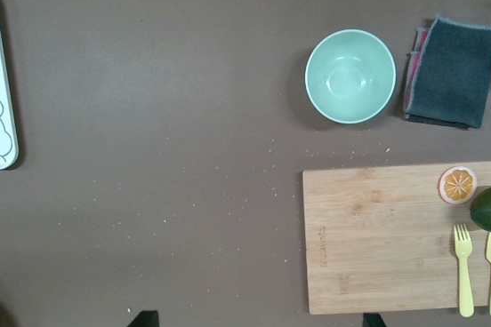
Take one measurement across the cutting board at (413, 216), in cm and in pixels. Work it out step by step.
Real size ≈ 23.5 cm
Endpoints: (411, 165), (418, 308)
Size in the image = √((418 - 411)² + (308 - 165)²) = 143 px
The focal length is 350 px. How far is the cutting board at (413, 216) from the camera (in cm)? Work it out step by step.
Depth = focal length · real size / size in the image = 350 · 23.5 / 143 = 57.5 cm
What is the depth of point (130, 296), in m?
0.58
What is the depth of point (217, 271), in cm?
56.9
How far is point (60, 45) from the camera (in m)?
0.50
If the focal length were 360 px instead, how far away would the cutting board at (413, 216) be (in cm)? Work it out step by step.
Depth = focal length · real size / size in the image = 360 · 23.5 / 143 = 59.2 cm
